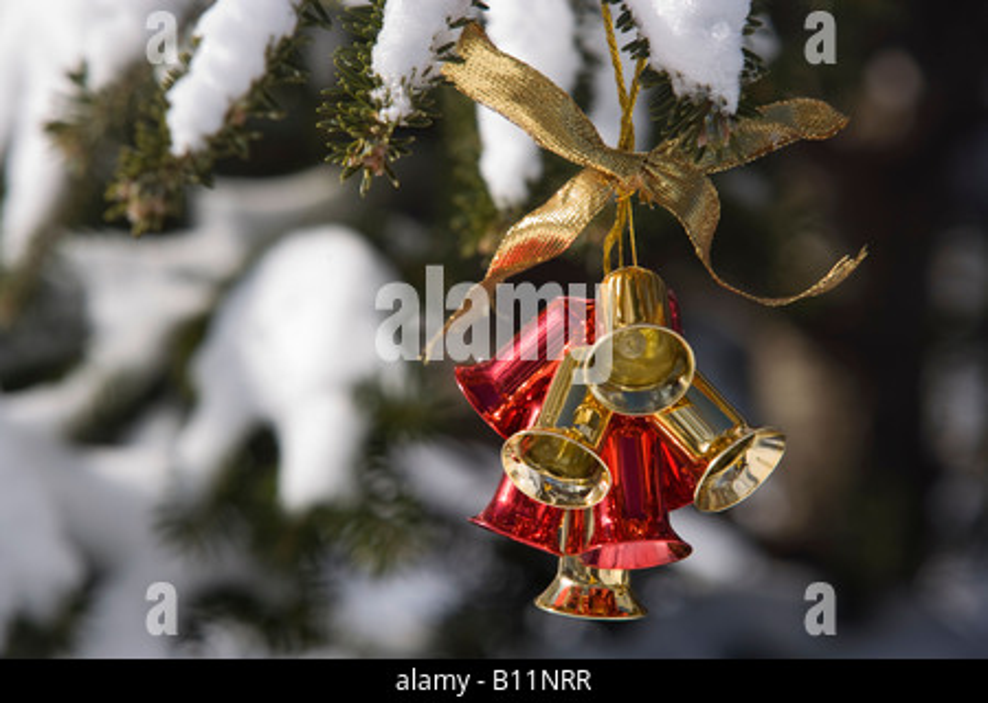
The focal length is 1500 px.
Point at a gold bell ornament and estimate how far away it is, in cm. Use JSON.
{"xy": [563, 442], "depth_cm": 39.3}
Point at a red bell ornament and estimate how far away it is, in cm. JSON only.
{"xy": [633, 504], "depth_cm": 39.9}
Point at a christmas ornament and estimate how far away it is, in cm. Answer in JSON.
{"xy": [615, 346], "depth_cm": 38.3}
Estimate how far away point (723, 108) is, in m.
0.358
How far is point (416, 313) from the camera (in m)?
0.579
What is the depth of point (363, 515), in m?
0.528
